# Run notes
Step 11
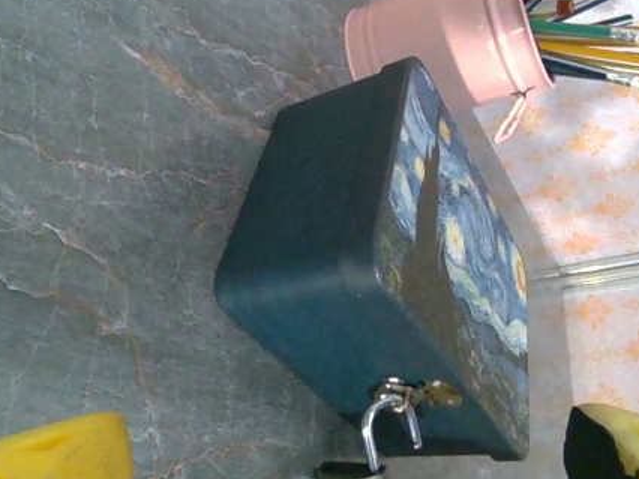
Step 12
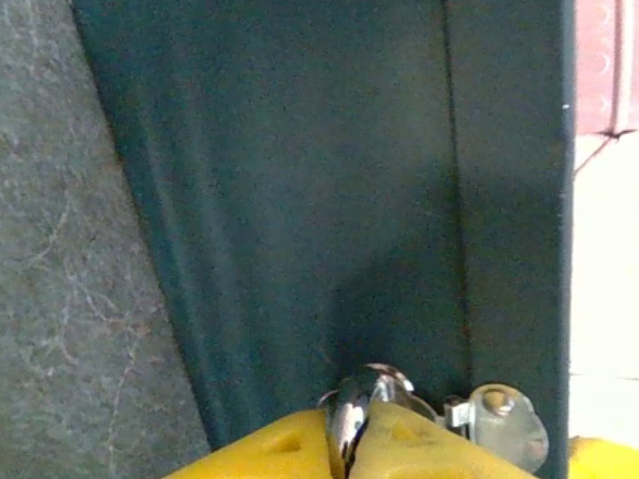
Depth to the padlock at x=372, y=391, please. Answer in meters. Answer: Approx. 0.093 metres.
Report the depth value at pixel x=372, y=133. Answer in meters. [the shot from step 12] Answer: Approx. 0.081 metres.
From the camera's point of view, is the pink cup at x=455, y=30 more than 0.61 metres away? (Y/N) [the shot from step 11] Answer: N.
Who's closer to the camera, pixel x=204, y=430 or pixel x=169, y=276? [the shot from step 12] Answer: Pixel x=169, y=276.
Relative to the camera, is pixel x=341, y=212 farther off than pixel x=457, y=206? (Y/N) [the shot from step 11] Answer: N.
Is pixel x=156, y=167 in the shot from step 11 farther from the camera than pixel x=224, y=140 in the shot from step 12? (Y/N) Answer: Y.
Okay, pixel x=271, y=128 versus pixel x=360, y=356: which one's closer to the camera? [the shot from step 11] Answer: Pixel x=360, y=356.
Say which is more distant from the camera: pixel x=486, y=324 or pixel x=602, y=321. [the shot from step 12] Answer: Pixel x=602, y=321.
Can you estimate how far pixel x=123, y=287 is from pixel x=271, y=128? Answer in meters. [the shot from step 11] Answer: Approx. 0.123 metres.
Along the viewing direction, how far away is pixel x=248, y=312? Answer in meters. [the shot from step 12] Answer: Approx. 0.106 metres.
